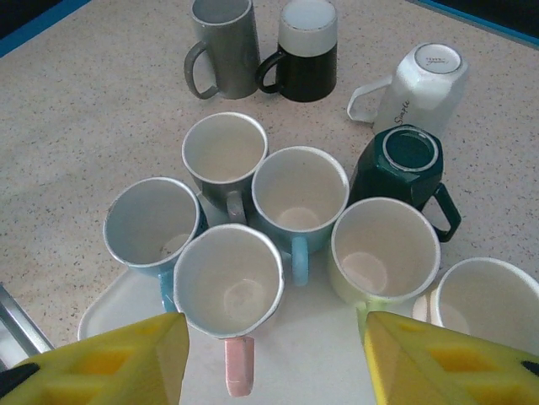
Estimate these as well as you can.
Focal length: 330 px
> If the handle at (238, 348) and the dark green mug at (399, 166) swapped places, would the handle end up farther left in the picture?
no
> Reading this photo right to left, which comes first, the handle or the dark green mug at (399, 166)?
the dark green mug
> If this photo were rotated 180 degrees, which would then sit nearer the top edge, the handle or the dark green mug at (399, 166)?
the handle
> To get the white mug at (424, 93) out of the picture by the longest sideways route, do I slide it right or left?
left
